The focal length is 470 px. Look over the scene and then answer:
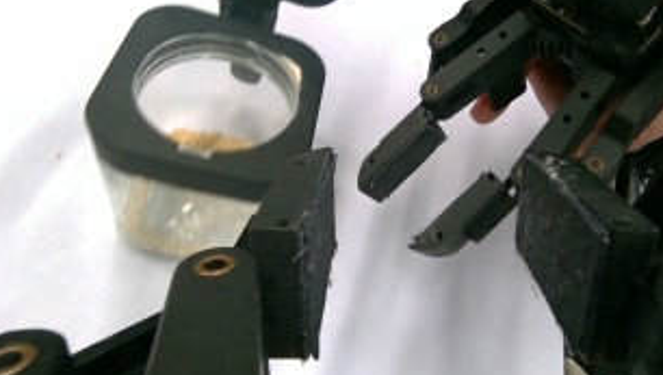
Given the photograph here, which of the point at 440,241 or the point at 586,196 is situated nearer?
the point at 586,196

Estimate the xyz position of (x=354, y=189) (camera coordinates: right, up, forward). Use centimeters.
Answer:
(1.4, -0.1, 26.4)

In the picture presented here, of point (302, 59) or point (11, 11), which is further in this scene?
point (11, 11)

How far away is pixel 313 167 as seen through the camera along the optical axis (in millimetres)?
97

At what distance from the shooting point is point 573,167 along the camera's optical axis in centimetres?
8.8

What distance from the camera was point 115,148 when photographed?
0.16 metres

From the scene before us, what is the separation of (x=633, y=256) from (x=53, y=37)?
0.30m

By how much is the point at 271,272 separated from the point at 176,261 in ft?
0.52

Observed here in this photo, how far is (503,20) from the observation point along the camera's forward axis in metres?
0.19

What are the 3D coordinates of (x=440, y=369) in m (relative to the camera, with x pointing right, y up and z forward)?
(0.053, -0.087, 0.221)

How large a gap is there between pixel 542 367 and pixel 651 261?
0.636 feet

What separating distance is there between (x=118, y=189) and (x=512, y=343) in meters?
0.20

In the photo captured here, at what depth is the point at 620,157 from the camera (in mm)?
144

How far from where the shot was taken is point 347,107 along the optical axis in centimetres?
29.5

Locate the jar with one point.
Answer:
(206, 137)

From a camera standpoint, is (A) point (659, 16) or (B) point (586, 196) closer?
(B) point (586, 196)

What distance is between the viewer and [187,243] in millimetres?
208

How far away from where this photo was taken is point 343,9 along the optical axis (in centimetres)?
34.3
